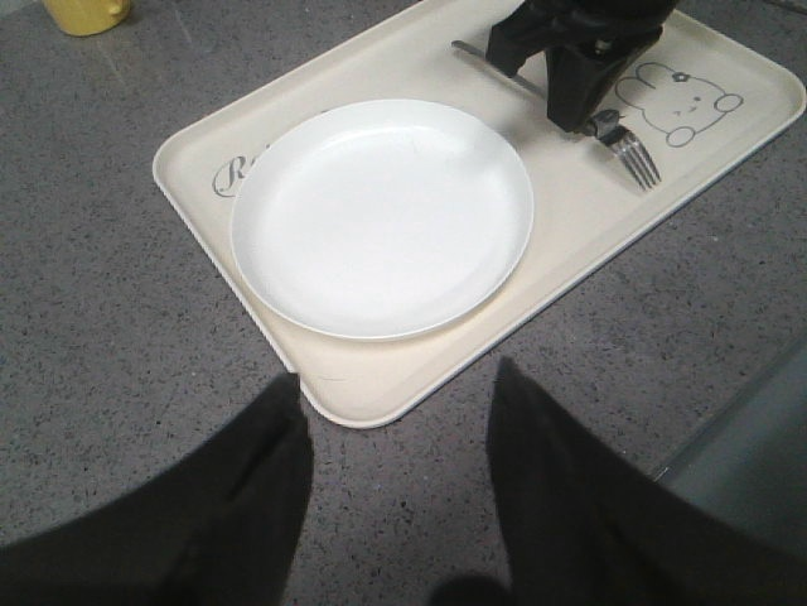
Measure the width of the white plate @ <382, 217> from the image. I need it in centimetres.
Approximately 18.2 cm.
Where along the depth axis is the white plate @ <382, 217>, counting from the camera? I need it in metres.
The camera is 0.387 m from the white plate @ <382, 217>.
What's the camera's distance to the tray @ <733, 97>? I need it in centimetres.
That's 41.6 cm.
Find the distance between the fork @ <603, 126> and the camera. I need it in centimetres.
The depth is 39.6 cm.
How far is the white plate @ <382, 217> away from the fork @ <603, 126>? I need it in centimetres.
Looks like 15.2 cm.
